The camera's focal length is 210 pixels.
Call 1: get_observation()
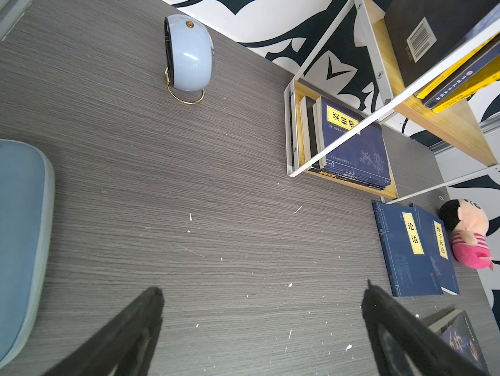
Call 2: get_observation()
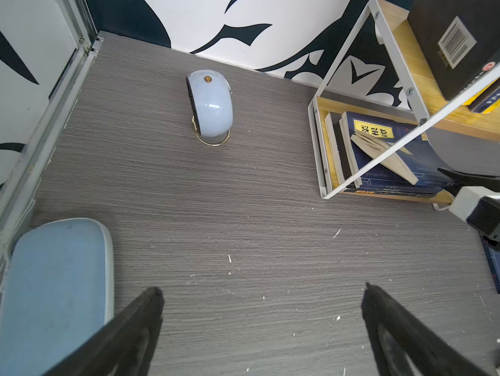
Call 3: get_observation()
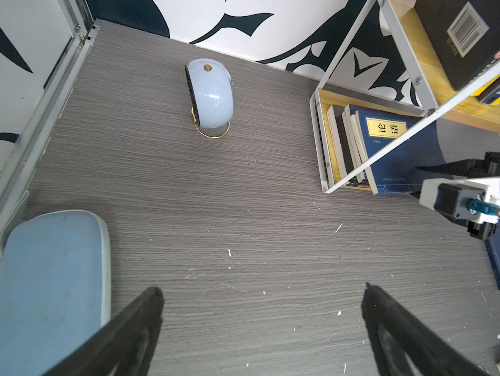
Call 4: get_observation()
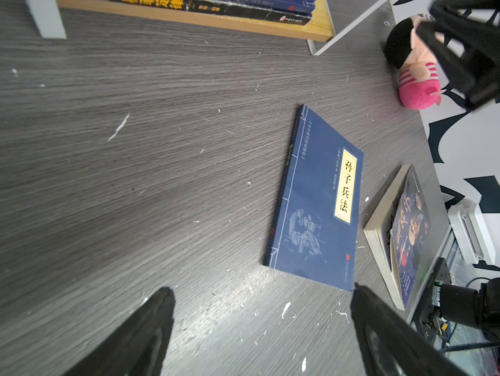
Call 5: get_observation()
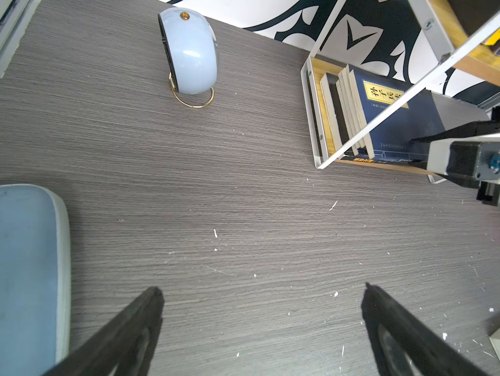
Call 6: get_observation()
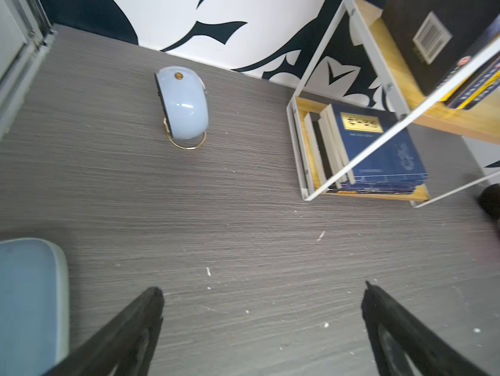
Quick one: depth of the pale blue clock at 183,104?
26.0 cm
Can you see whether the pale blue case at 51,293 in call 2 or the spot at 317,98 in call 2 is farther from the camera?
the spot at 317,98 in call 2
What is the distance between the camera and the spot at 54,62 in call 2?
37.9 cm
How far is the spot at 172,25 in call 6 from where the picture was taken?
40.0 cm
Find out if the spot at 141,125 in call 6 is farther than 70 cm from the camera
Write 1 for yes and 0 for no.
0
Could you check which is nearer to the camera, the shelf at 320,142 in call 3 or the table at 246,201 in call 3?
the table
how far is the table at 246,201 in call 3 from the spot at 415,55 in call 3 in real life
26.1 cm
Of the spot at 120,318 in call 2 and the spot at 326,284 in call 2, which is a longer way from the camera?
the spot at 326,284 in call 2
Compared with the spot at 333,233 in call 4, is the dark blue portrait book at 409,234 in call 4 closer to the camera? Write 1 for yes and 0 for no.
0
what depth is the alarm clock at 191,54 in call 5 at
23.4 cm
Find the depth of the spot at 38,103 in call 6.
29.5 cm
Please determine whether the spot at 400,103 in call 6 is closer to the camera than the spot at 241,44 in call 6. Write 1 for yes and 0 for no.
1
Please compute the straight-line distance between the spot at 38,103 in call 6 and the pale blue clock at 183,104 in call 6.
20.6 cm
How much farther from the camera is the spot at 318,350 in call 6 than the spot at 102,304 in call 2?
5.2 cm
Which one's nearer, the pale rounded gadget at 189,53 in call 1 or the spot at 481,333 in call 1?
the pale rounded gadget at 189,53 in call 1
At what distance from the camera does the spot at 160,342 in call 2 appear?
24.7 cm
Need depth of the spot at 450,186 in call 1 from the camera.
75.1 cm
